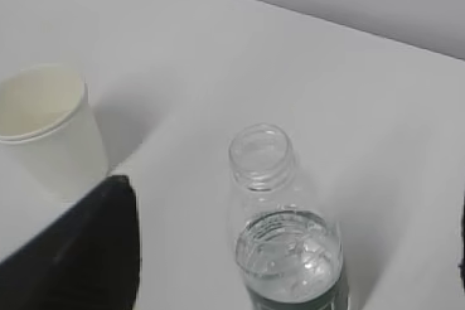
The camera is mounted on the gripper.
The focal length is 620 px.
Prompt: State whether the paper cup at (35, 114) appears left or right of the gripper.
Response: left

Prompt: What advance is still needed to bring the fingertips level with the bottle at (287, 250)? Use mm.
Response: 146

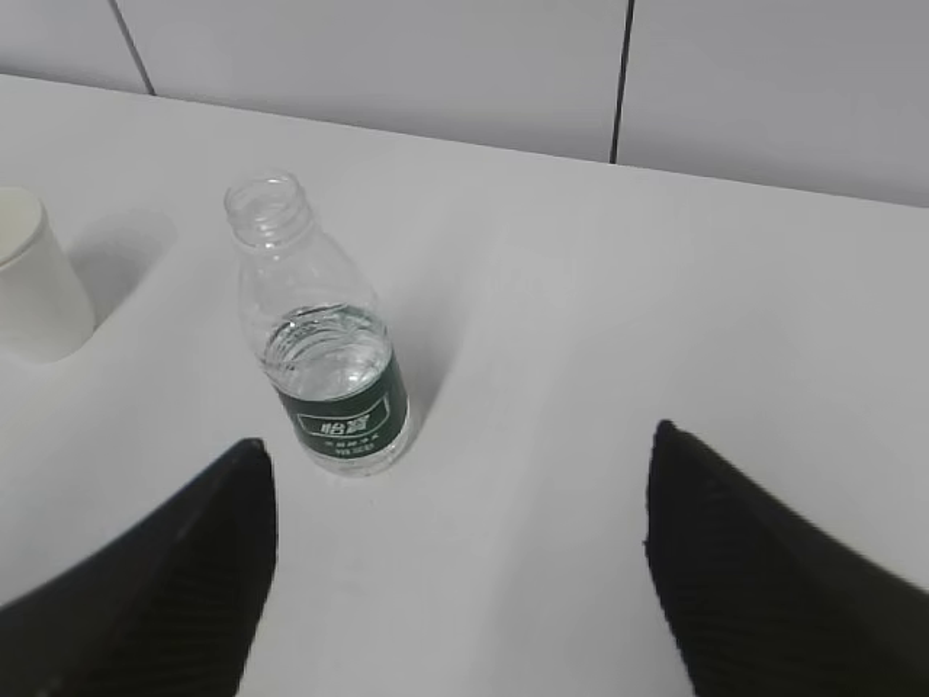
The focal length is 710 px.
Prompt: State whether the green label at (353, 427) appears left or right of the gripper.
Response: left

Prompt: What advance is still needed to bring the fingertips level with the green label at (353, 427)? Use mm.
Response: 184

